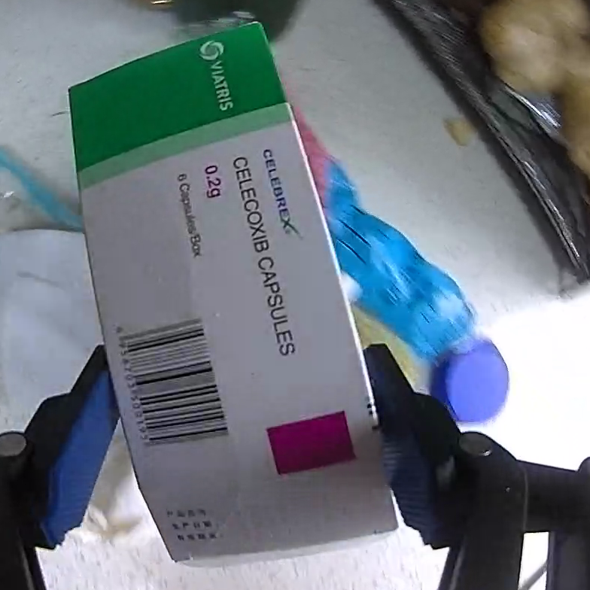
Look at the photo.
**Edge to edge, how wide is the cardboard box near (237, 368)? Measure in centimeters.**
6

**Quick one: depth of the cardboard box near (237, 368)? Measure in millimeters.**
97

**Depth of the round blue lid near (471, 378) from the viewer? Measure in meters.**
0.22

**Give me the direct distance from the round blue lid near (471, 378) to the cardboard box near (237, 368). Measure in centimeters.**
18

